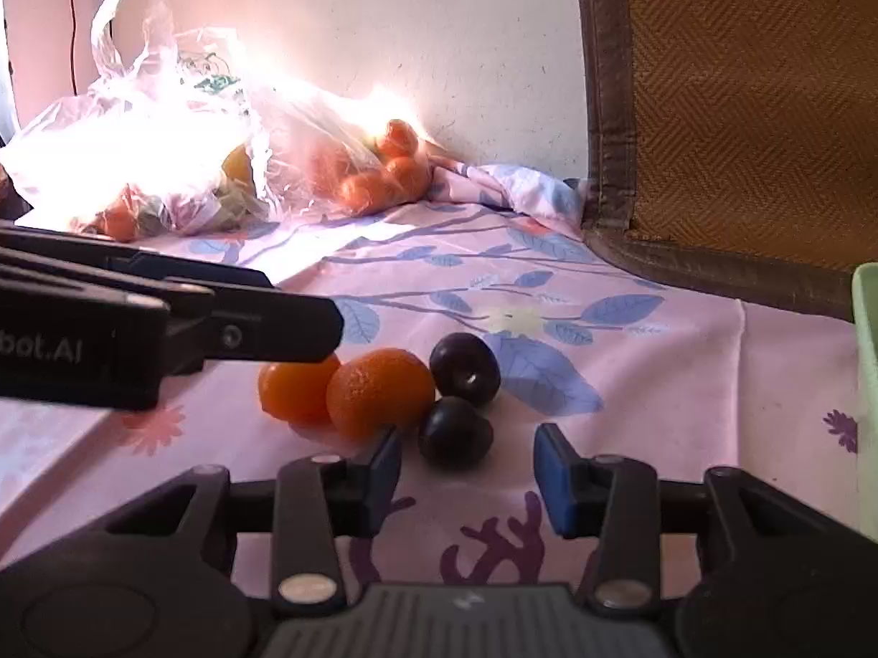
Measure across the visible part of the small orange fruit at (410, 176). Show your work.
Physical size ≈ 3.7 cm
Edges: (401, 157), (421, 198)
Size in the image = √((421 - 401)² + (198 - 157)²) = 46 px
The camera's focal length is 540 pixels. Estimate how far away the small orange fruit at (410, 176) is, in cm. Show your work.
Distance from the camera = focal length × physical size / size in the image = 540 × 3.7 / 46 = 43.4 cm
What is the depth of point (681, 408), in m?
0.196
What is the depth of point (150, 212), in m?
0.359
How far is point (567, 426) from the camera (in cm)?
19.0
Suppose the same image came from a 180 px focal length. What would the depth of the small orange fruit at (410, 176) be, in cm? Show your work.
Distance from the camera = focal length × physical size / size in the image = 180 × 3.7 / 46 = 14.5 cm
